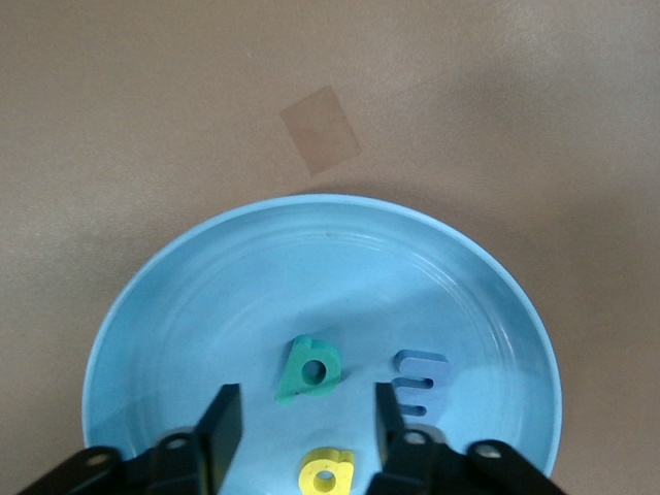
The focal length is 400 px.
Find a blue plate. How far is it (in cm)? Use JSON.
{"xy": [206, 278], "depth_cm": 16.8}
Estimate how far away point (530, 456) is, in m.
0.173
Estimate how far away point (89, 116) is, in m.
0.163
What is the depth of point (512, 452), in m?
0.106
